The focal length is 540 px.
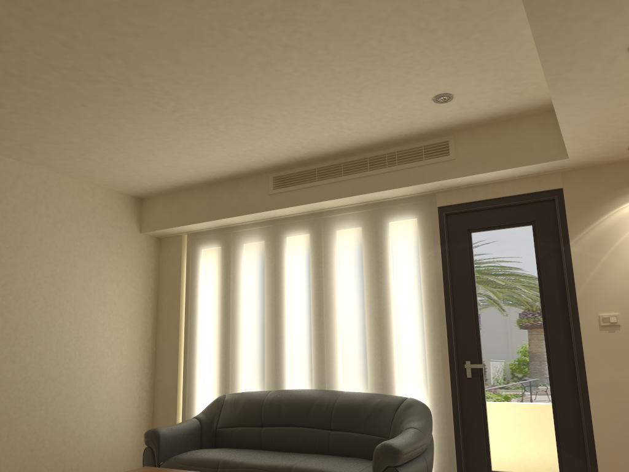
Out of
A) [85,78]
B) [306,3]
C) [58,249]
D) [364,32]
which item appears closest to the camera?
[306,3]

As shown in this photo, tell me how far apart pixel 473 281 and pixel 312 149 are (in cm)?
179

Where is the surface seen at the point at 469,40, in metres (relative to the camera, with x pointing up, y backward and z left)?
(1.15, -3.20, -0.91)

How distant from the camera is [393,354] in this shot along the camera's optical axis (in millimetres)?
4724

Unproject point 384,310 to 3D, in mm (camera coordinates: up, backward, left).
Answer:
(-663, -4838, -619)

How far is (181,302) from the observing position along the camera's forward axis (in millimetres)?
6067

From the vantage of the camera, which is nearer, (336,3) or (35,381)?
(336,3)

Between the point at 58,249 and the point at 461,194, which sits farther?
the point at 58,249

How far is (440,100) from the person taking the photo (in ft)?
12.9

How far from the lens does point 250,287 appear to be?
559 centimetres

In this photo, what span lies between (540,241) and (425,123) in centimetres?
131

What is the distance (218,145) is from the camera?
4.70m

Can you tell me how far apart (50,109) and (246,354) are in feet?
9.44

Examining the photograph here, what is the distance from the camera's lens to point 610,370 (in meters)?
3.93

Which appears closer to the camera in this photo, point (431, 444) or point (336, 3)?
point (336, 3)

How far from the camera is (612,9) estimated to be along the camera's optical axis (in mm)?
2280

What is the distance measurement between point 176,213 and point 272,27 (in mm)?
3266

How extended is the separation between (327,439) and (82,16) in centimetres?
345

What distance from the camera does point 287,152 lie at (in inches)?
193

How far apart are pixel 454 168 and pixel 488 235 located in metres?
0.64

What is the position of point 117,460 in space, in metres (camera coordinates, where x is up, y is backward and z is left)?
(-2.26, -5.48, 1.99)

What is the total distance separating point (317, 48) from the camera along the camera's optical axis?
3241 mm

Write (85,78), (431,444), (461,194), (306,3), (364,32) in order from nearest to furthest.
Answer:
1. (306,3)
2. (364,32)
3. (85,78)
4. (431,444)
5. (461,194)
